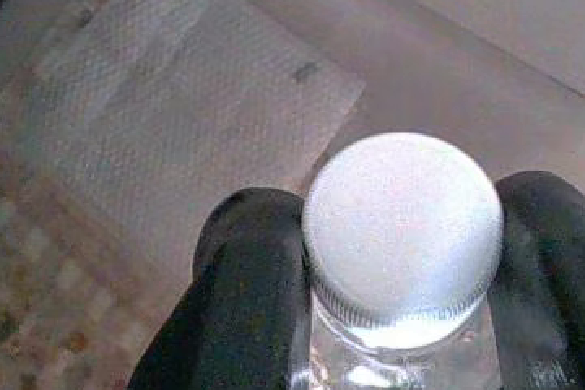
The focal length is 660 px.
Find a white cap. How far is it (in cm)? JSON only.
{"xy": [403, 213], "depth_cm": 8.6}
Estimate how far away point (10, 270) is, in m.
0.758
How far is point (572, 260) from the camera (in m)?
0.072
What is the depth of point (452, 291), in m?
0.082
